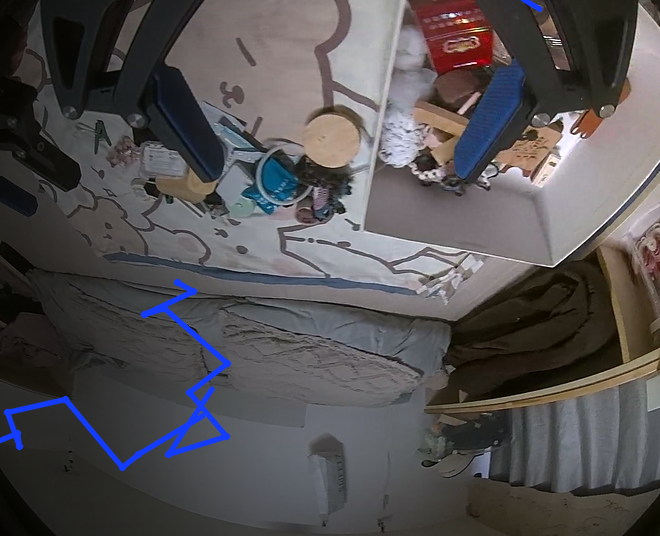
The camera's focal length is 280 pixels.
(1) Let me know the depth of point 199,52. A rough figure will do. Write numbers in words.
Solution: Twenty centimetres.
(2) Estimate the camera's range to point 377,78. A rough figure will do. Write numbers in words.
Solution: Twenty-three centimetres.
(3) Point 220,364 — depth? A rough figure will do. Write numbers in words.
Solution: One hundred four centimetres.
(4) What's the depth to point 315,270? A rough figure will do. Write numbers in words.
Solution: Fifty-eight centimetres.
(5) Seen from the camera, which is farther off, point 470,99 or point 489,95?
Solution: Point 470,99.
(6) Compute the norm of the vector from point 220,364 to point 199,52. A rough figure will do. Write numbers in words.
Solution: One hundred ten centimetres.
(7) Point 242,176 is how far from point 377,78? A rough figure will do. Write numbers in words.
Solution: Twenty-one centimetres.
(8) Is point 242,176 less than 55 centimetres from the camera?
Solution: Yep.
